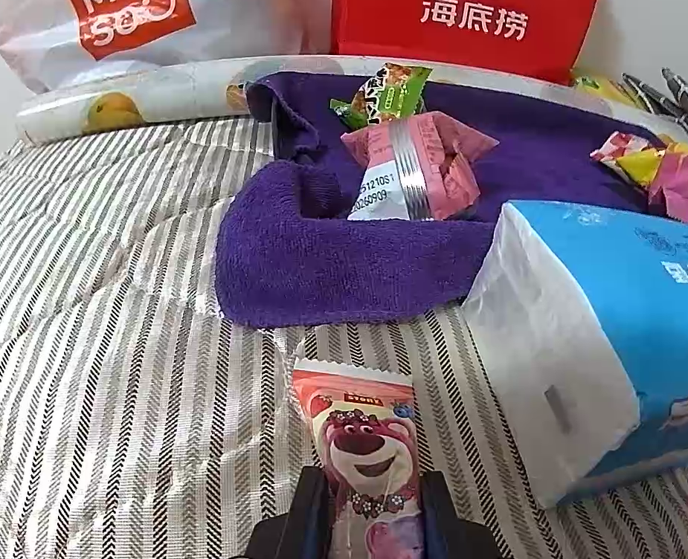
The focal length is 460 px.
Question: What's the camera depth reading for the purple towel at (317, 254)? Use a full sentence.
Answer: The distance from the camera to the purple towel at (317, 254) is 15.4 centimetres.

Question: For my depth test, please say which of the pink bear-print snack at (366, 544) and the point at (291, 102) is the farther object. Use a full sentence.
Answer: Given the pink bear-print snack at (366, 544) and the point at (291, 102), the farther one from the lens is the point at (291, 102).

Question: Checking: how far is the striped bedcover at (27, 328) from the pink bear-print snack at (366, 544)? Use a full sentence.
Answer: Taking depth into account, the striped bedcover at (27, 328) and the pink bear-print snack at (366, 544) are 16.5 centimetres apart.

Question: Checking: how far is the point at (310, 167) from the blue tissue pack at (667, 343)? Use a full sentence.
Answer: The straight-line distance between the point at (310, 167) and the blue tissue pack at (667, 343) is 15.9 centimetres.

